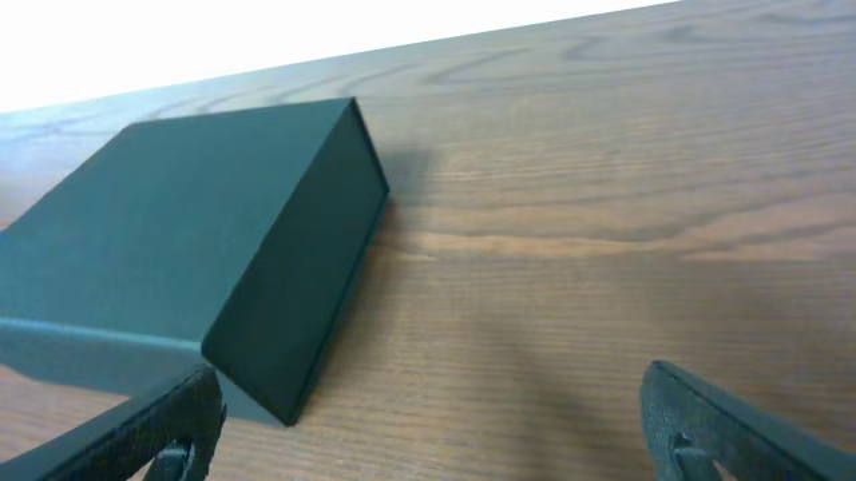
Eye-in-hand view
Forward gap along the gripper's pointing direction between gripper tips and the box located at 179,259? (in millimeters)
109mm.
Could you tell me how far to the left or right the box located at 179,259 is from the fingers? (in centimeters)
11.6cm to the left.
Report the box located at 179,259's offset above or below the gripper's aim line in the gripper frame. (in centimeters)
2.3cm down.
